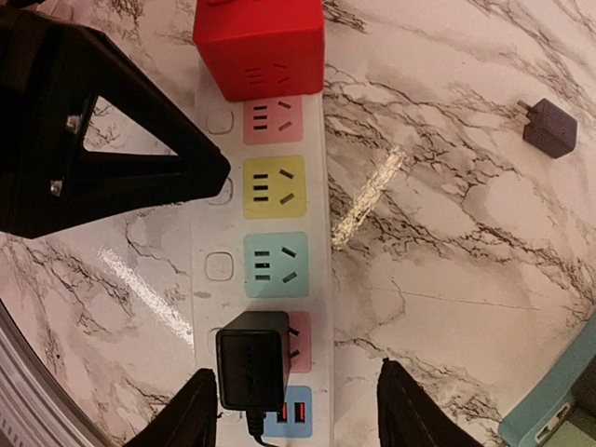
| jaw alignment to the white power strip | left 16 millimetres, then up 3 millimetres |
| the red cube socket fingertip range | 135 millimetres |
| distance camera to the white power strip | 169 millimetres |
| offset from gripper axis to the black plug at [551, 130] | right 176 millimetres, then up 72 millimetres |
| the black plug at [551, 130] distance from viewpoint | 162 millimetres |
